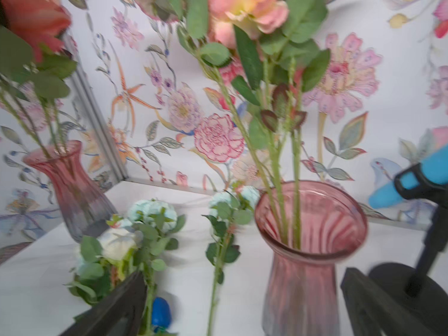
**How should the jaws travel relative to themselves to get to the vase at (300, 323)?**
right by 5.9cm; down by 13.7cm; forward by 5.8cm

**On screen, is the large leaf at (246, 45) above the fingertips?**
yes

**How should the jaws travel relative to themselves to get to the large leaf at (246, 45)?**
right by 0.2cm; up by 10.1cm; forward by 13.3cm

